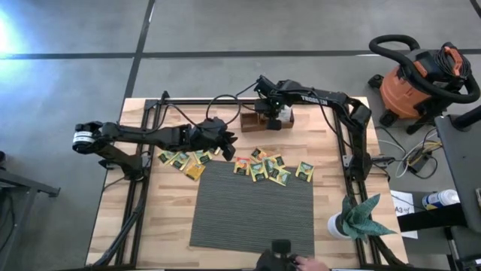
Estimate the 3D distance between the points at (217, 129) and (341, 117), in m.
0.397
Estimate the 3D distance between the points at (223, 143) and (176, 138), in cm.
17.1
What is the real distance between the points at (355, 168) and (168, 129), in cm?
70.0
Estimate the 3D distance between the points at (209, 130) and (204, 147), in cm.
9.9
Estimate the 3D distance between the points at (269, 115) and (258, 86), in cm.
15.4
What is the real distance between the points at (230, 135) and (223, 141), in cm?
8.6
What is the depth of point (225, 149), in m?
0.819
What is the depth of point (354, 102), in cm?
75.8
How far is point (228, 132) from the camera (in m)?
0.906
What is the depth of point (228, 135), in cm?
91.7
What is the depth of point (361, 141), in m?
0.799
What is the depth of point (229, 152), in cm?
80.5
